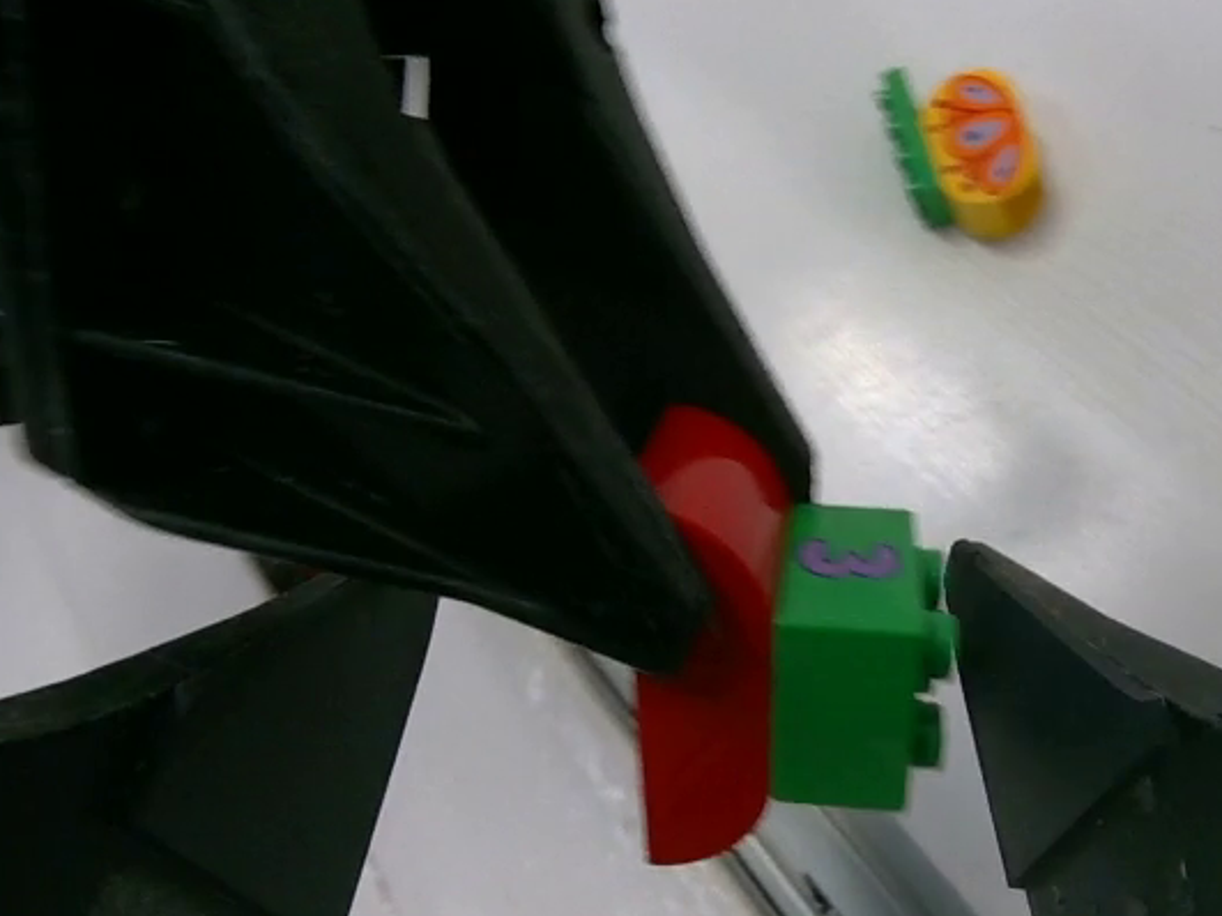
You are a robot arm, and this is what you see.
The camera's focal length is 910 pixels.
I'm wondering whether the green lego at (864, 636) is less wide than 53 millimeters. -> Yes.
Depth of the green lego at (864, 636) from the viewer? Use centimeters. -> 11.2 centimeters.
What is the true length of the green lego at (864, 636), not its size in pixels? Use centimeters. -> 4.2 centimeters.
